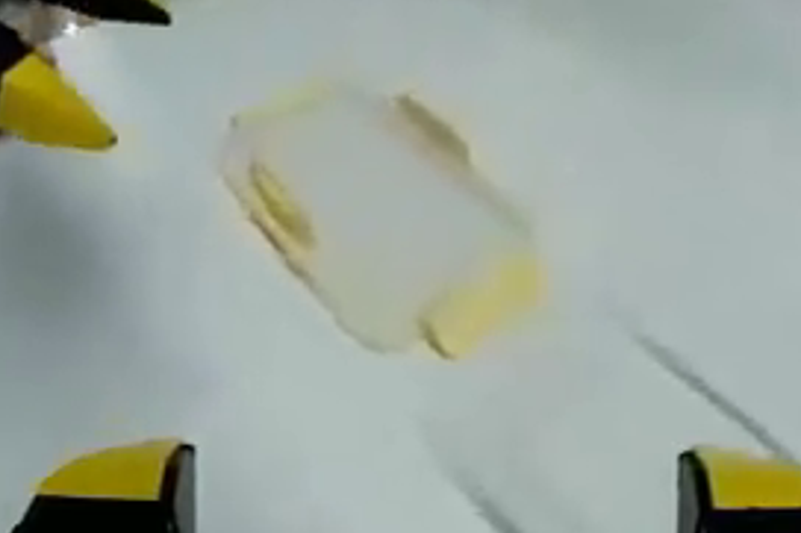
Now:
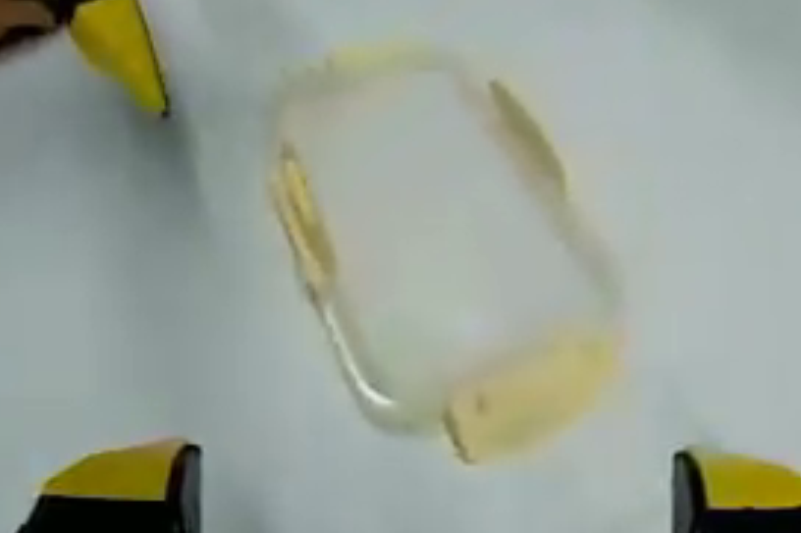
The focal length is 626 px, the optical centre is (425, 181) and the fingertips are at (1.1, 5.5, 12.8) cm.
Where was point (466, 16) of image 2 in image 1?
[364, 55]
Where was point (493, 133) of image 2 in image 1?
[410, 132]
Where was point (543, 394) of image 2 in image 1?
[491, 313]
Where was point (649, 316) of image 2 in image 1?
[561, 245]
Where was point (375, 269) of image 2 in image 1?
[339, 244]
